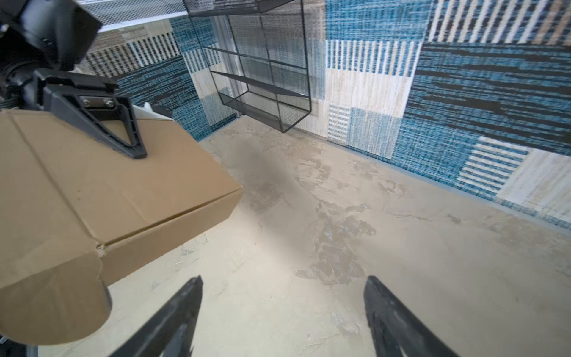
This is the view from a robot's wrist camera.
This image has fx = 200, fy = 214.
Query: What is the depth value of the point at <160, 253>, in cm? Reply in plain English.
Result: About 18.1 centimeters from the camera.
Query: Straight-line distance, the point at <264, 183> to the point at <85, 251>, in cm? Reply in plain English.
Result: That's roughly 41.5 centimeters.
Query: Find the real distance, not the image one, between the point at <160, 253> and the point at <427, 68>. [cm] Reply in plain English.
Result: Roughly 51.3 centimeters.
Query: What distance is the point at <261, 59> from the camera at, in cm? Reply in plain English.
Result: I'd estimate 63.3 centimeters.
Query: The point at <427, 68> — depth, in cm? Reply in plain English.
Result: Somewhere near 38.8 centimeters.
